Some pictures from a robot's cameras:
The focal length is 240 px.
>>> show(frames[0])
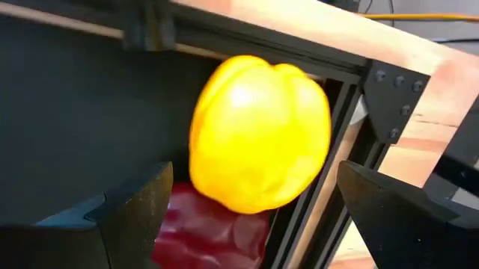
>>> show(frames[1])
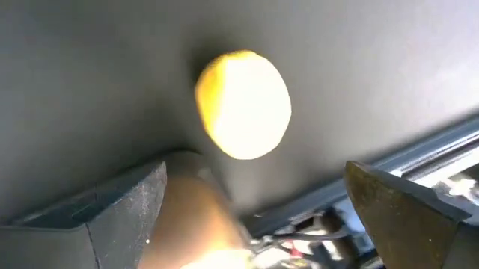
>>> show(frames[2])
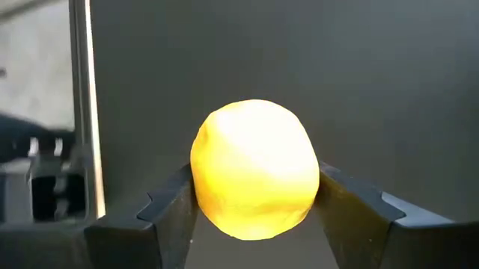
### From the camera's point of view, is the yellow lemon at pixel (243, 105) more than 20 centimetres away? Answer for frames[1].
no

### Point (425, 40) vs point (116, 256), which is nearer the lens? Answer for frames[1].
point (116, 256)

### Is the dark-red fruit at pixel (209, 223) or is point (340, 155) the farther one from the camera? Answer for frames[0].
point (340, 155)

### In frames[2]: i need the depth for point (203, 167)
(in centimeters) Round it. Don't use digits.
eight centimetres

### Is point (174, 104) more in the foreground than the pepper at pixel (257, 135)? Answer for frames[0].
no

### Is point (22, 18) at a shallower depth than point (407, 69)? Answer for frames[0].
yes

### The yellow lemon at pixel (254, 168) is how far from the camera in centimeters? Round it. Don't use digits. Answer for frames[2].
eight centimetres

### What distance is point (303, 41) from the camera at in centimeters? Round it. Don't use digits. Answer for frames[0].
seventeen centimetres

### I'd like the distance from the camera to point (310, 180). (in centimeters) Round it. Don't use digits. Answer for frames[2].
eight centimetres

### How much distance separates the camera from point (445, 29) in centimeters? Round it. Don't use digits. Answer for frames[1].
twenty-one centimetres

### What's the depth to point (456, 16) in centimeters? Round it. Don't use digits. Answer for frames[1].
twenty centimetres

